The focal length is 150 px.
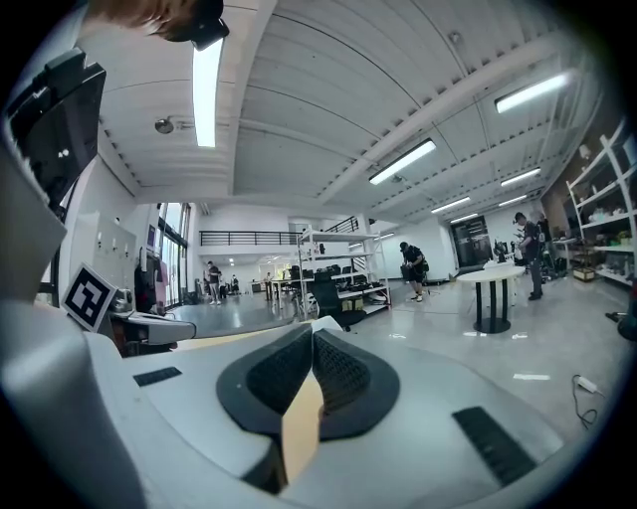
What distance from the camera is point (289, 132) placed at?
148.7cm

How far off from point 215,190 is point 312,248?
6.408 ft

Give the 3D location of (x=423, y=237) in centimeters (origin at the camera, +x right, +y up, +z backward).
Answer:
(354.7, 55.3, -435.8)

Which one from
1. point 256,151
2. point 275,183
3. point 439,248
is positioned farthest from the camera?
point 439,248

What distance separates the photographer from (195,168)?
67.01 inches

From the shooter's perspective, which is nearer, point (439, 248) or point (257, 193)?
point (257, 193)

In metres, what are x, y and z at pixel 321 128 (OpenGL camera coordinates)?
(0.065, 1.530, -1.521)

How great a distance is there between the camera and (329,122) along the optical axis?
144.0 cm

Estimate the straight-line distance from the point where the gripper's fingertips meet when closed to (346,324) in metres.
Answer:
1.799

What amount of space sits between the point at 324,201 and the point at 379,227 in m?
2.556

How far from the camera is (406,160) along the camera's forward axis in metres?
1.680

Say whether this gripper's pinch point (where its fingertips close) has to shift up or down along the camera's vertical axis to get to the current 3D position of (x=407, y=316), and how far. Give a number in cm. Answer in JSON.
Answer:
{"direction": "down", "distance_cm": 113.1}

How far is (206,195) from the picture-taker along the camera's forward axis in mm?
2100

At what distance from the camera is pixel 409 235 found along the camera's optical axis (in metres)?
4.599

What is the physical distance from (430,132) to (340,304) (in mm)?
2890

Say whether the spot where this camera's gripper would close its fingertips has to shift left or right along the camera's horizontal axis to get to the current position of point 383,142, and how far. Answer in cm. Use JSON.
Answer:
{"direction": "right", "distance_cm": 92.5}

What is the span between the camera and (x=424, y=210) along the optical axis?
13.298 feet

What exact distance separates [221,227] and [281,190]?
294.6 centimetres

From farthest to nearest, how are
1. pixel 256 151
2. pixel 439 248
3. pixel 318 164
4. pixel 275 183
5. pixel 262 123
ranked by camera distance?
pixel 439 248 → pixel 275 183 → pixel 318 164 → pixel 256 151 → pixel 262 123

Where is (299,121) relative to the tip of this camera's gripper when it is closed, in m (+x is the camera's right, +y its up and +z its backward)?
(-0.194, 1.572, -1.284)

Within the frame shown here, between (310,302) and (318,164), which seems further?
(310,302)

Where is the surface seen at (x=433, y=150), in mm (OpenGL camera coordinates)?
(1949, 1725, -1830)

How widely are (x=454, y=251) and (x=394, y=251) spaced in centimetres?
235.0

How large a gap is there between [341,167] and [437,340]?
2923mm

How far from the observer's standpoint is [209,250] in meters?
4.266

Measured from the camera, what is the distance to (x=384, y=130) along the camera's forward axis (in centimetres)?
154.9
